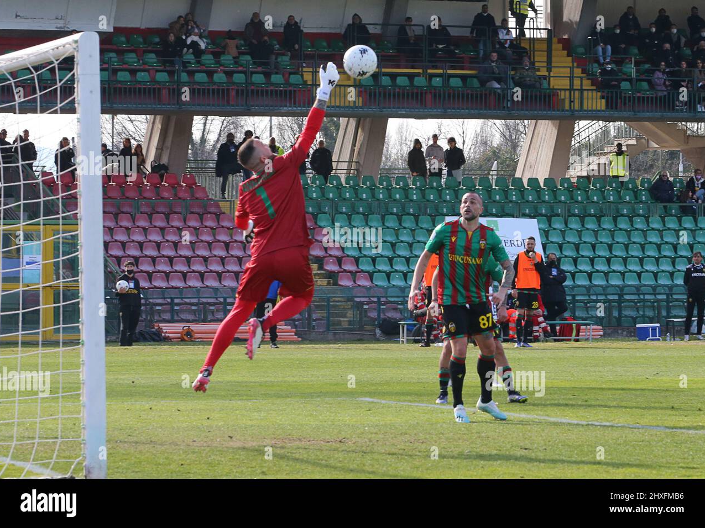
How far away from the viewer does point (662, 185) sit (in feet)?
108

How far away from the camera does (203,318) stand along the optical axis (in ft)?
81.4

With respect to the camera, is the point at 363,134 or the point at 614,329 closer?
the point at 614,329

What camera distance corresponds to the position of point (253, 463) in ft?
22.5

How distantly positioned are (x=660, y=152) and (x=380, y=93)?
1327 inches

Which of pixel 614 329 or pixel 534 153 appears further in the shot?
pixel 534 153

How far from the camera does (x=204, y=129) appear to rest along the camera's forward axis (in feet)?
201

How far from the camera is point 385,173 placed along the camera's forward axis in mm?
43844

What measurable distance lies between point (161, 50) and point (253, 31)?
2.88 metres

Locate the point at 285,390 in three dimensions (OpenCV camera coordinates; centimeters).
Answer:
(-78, 147, 1248)

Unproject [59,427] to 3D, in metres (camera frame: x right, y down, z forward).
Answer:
(-2.05, 1.14, 7.55)

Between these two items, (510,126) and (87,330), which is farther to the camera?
(510,126)

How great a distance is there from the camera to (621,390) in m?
12.5

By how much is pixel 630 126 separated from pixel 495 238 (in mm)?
31034

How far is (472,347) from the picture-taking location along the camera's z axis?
22.5m

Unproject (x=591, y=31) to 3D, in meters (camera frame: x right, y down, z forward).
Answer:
(7.97, -7.76, 35.91)

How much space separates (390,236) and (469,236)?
1911 centimetres

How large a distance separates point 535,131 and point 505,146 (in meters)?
33.3

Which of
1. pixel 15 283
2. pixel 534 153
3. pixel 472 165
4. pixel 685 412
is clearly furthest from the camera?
pixel 472 165

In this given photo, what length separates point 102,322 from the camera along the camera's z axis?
6.07 meters

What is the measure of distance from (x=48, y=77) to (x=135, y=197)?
3.86 meters

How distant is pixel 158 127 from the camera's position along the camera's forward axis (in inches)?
1297

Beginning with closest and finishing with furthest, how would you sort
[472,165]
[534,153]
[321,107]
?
[321,107] → [534,153] → [472,165]
